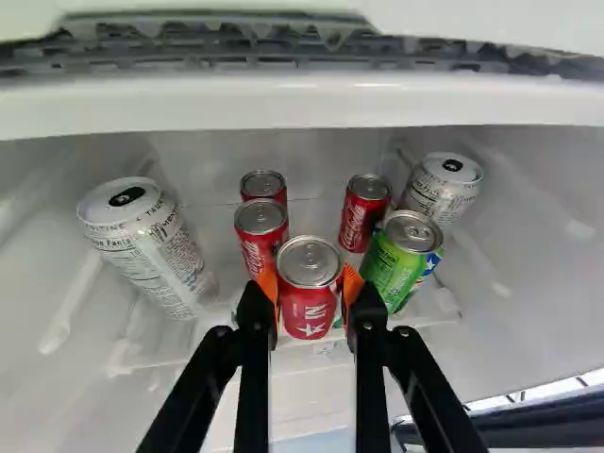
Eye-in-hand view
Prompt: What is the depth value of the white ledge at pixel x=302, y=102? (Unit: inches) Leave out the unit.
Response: 3.0

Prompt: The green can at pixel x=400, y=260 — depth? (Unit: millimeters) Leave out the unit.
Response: 197

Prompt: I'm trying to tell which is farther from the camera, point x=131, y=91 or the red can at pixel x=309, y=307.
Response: red can at pixel x=309, y=307

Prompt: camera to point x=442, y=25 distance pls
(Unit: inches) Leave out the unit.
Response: 2.6

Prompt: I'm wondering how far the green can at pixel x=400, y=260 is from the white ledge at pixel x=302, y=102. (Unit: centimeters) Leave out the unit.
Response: 15.9

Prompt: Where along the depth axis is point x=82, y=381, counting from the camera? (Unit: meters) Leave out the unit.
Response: 0.192

